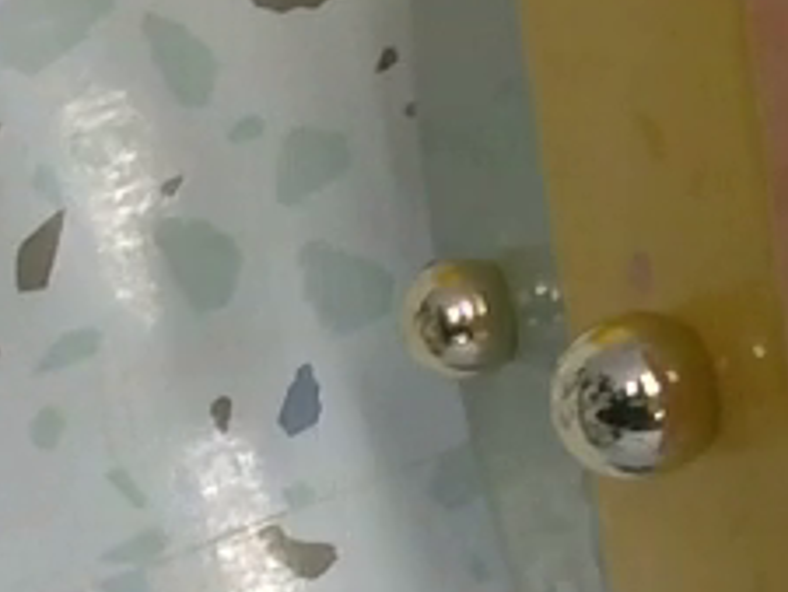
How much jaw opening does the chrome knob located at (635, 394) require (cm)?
2.2
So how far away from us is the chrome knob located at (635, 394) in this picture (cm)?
17.9
